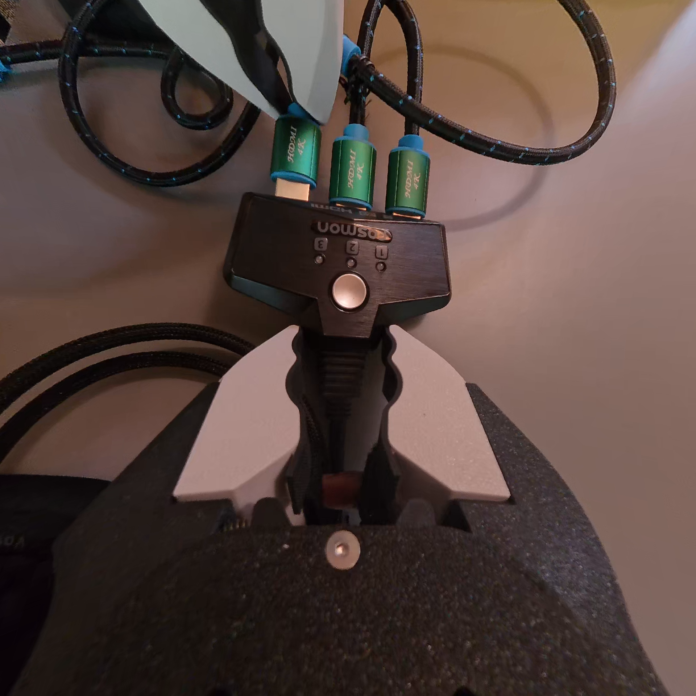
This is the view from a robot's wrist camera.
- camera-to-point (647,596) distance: 14 cm
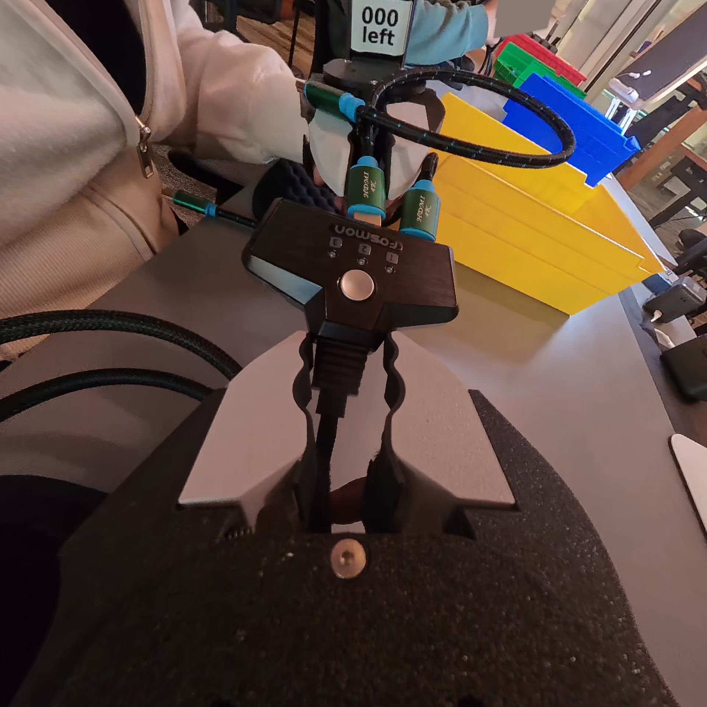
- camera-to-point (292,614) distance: 4 cm
